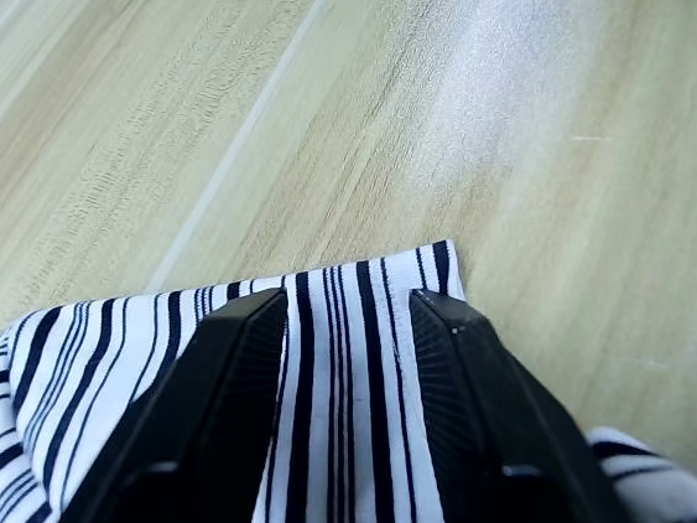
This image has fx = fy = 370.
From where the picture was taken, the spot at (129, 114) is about 184 millimeters away.
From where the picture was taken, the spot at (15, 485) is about 116 millimeters away.
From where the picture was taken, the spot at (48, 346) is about 139 millimeters away.
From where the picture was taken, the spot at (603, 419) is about 87 millimeters away.
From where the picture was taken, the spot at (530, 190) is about 115 millimeters away.
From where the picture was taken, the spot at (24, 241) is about 170 millimeters away.
